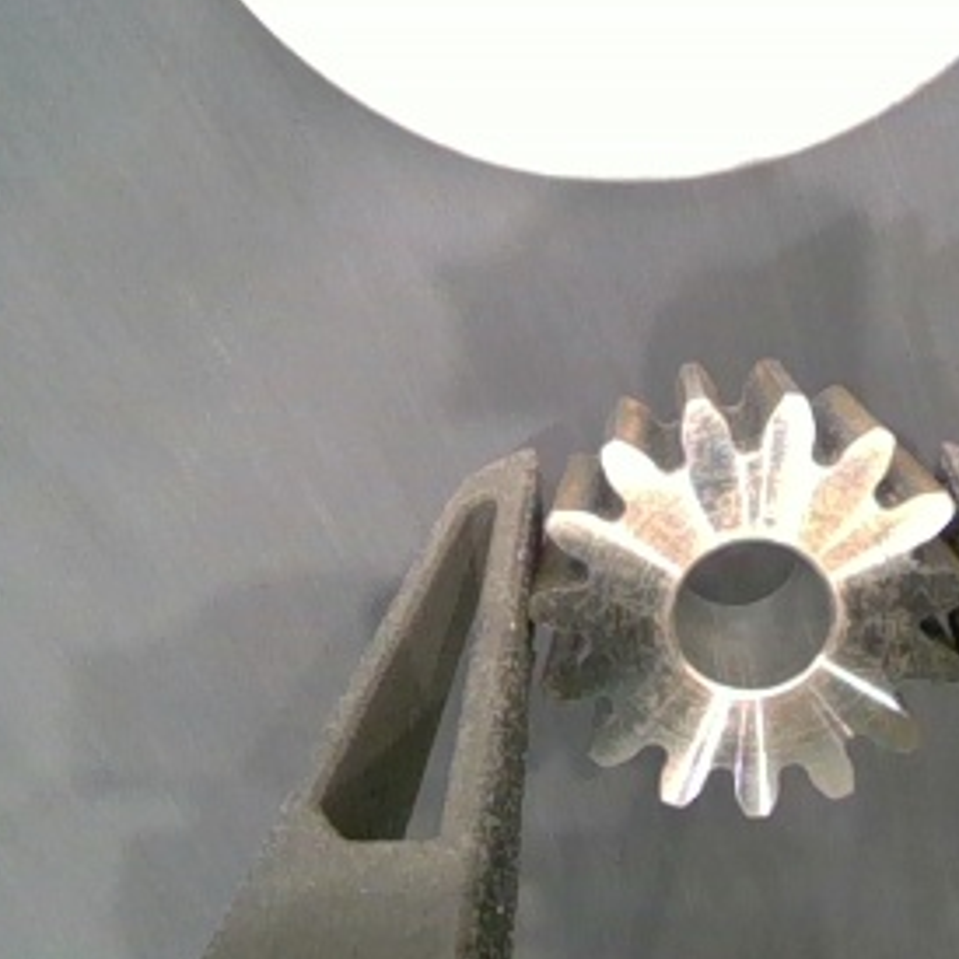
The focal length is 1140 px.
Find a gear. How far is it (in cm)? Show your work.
Position in the image: (680, 586)
Endpoints: (592, 748), (894, 446)
Size in pixels = √((894 − 592)² + (748 − 446)²) = 427 px
True size ≈ 4.0 cm
Depth = focal length × true size / size in pixels = 1140 × 4.0 / 427 = 10.7 cm
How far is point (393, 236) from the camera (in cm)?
16.3
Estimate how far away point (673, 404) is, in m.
0.166
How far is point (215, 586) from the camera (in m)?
0.177
